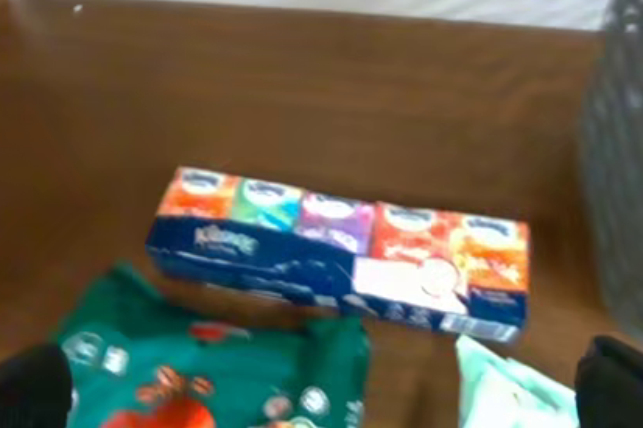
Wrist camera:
Seen from the wrist camera, the green packet near <204, 392> is offset from the fingertips by 73 millimetres to the left.
Looking down the gripper's axis, the fingertips are behind the green packet near <204, 392> by 135 millimetres.
